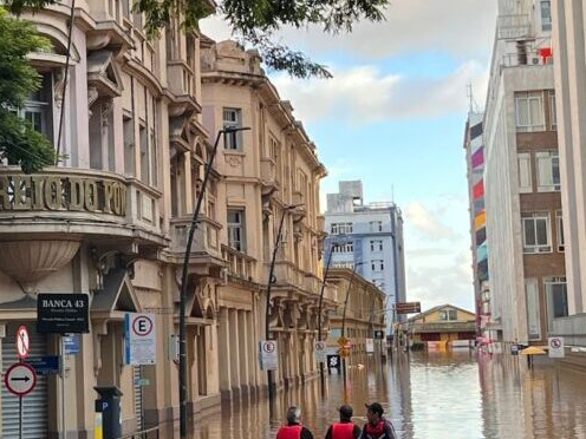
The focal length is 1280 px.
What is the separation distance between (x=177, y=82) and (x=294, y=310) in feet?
108

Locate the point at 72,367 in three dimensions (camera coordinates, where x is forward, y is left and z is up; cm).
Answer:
(2908, 503, -338)

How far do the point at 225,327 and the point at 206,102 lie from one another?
10037 mm

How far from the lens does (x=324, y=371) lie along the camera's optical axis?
73531 mm

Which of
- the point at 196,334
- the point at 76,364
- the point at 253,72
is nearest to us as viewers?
the point at 76,364

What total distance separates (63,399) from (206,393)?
1915 centimetres

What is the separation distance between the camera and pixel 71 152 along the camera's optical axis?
95.4 ft

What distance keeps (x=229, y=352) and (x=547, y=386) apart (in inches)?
636

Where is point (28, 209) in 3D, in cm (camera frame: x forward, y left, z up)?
(2638, 548, 21)

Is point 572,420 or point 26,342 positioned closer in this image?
point 26,342

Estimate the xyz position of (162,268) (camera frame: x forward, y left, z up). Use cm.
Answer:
(3977, 406, -153)

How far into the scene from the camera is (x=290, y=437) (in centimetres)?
2095

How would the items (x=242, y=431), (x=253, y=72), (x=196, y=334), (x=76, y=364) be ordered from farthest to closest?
(x=253, y=72)
(x=196, y=334)
(x=242, y=431)
(x=76, y=364)

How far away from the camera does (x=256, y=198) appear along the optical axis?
5830 centimetres

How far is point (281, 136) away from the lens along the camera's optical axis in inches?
2720

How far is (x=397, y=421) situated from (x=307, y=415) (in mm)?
4721

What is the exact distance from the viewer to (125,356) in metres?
31.6

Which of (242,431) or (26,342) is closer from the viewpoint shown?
(26,342)

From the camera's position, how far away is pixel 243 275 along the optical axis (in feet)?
180

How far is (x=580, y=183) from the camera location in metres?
73.0

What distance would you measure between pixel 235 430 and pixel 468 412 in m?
9.79

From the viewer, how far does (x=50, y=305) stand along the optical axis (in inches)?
965
